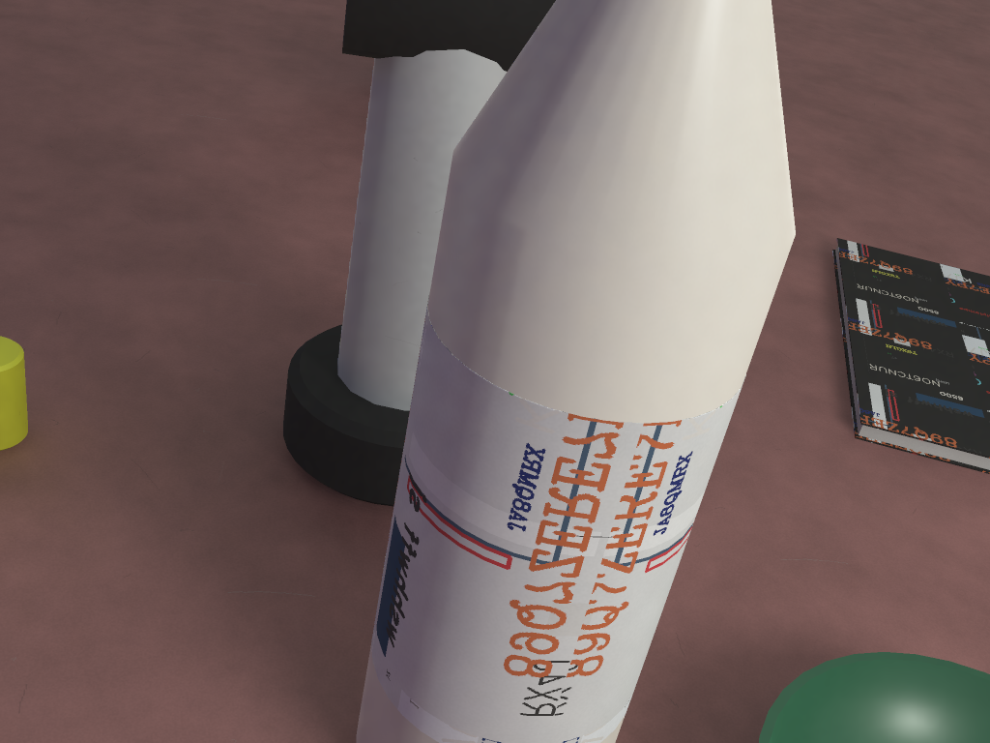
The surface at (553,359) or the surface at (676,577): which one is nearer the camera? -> The surface at (553,359).
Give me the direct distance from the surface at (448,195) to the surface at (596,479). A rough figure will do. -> Roughly 69 millimeters.
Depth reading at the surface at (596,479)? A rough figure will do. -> Roughly 239 millimeters.
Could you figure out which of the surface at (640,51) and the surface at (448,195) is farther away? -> The surface at (448,195).
